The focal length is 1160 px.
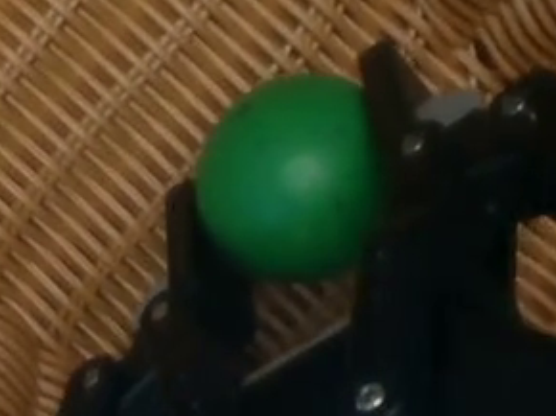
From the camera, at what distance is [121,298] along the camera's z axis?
0.996 feet

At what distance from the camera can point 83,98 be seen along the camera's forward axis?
0.29m

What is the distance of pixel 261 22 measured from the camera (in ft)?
0.98

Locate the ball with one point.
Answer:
[290,175]

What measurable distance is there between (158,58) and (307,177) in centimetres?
9.9

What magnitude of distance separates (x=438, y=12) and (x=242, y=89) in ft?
0.17

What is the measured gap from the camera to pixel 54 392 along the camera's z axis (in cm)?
28.9

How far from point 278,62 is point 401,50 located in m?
0.03

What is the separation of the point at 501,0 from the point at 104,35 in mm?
96

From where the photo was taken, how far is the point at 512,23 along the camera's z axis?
0.967 ft

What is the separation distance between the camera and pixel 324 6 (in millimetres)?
301

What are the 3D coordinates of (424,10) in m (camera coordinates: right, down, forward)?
(0.036, -0.049, 0.306)

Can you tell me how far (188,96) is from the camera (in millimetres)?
297

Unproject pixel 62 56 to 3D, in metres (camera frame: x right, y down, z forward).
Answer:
(-0.054, -0.038, 0.292)

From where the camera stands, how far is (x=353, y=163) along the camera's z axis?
0.21 metres
